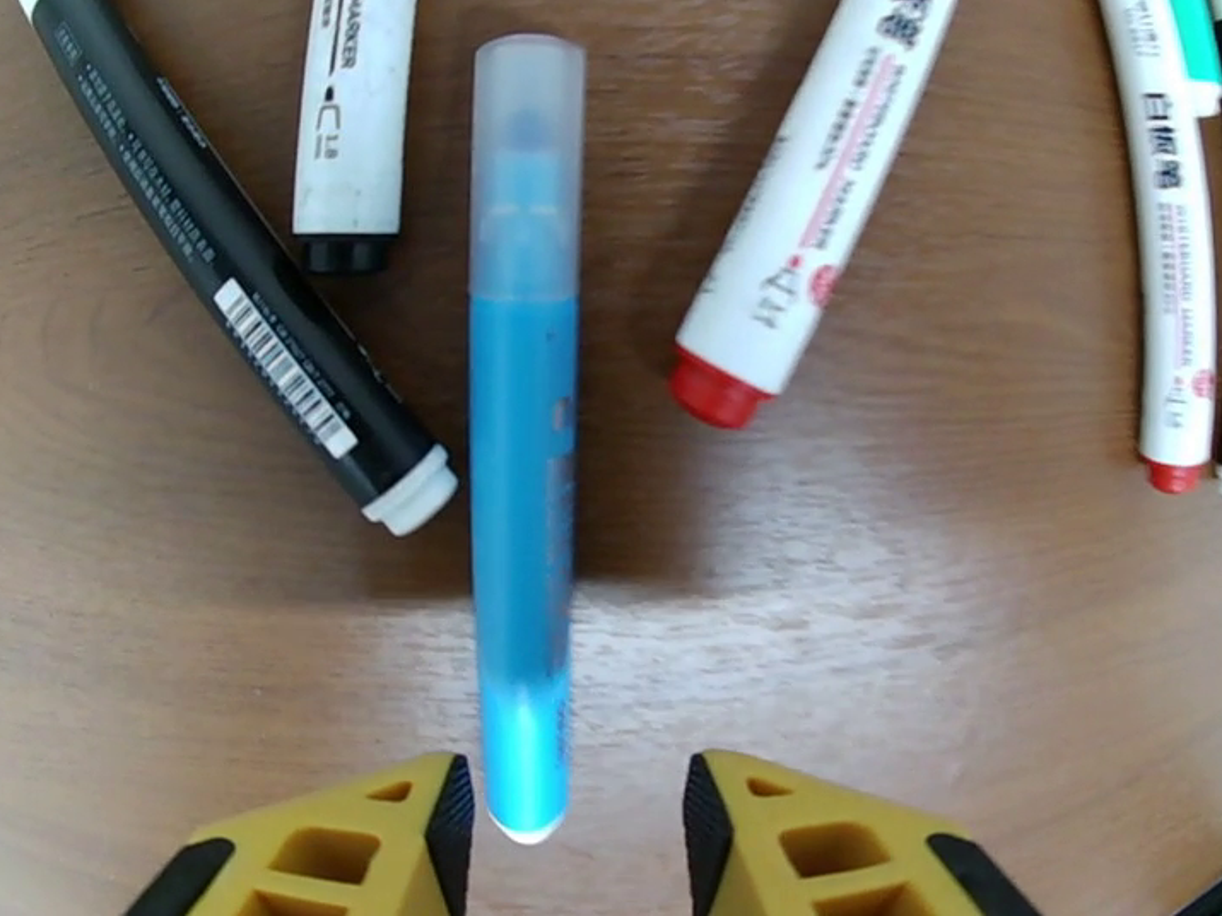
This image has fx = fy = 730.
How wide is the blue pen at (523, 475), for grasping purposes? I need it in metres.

0.015 m.

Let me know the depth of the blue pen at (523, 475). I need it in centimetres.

9.8 cm.

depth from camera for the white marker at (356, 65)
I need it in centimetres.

8.4 cm.

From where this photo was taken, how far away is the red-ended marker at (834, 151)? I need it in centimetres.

8.7 cm.

